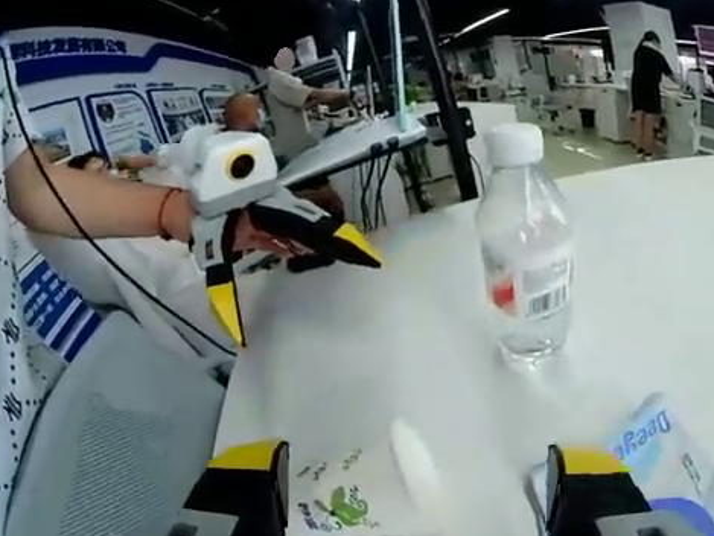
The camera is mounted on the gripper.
depth of the point at (480, 448)
Options: 0.178 m | 0.083 m
0.178 m

I want to know how far the point at (247, 174) is from the camera.
Options: 0.536 m | 0.262 m | 0.129 m
0.262 m

Depth of the point at (325, 386) from the viewer?
Options: 0.176 m | 0.109 m | 0.283 m | 0.068 m
0.283 m

